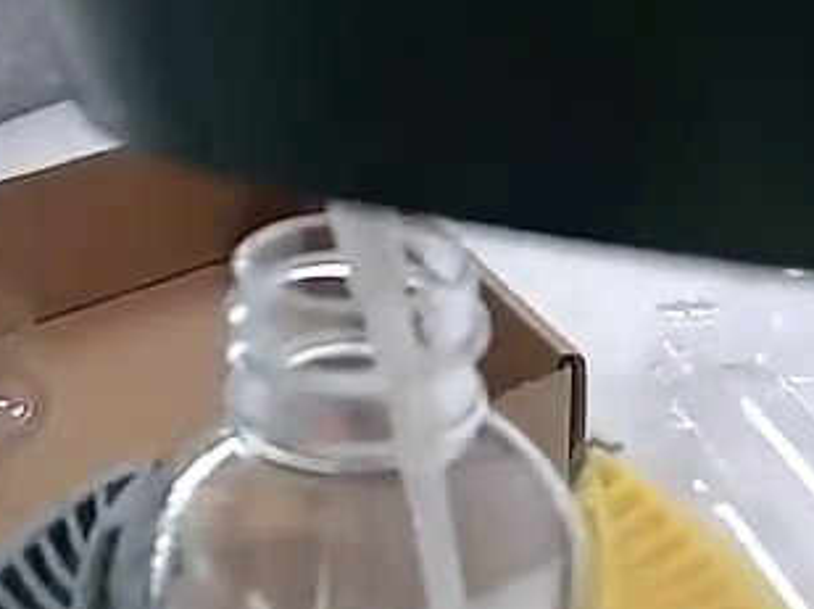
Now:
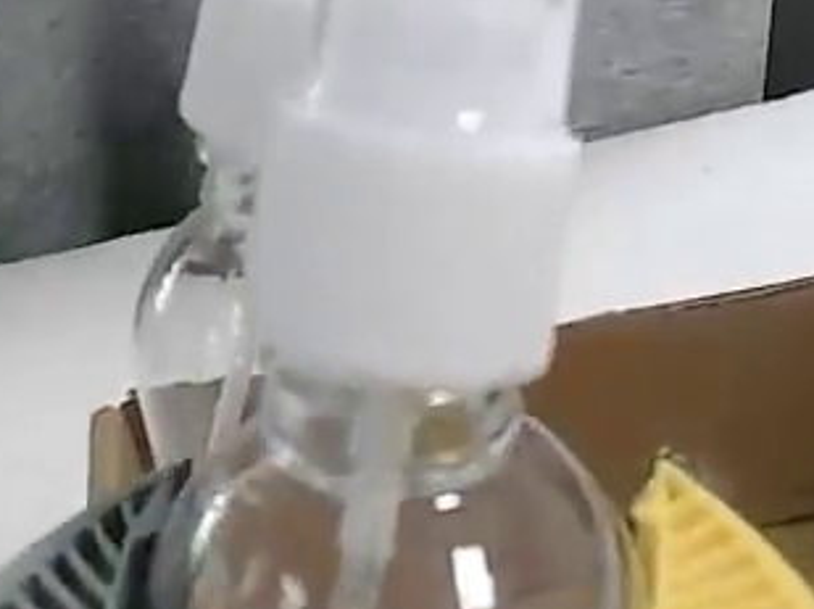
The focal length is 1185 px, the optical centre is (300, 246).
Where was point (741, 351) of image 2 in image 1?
[156, 169]
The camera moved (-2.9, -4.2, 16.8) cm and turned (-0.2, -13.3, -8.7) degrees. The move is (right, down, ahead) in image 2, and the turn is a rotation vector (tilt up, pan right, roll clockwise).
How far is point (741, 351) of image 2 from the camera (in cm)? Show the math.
Match in image 1: (156, 169)
Lens distortion: small
Corrected for the turn = (156, 169) rotated by (0.2, 13.3, 8.7) degrees = (445, 165)
Shift in x = 445 − 741 = -296 px
Pixels from centre = 445 − 300 = 145 px
Depth = (focal length × move right − pixels from centre × move ahead) ÷ shift = (1185 × (-2.9) − 145 × 16.8) ÷ (-296) = (-3436.5 − 2436) ÷ (-296) = -5872.5 ÷ (-296) = 19.8 cm
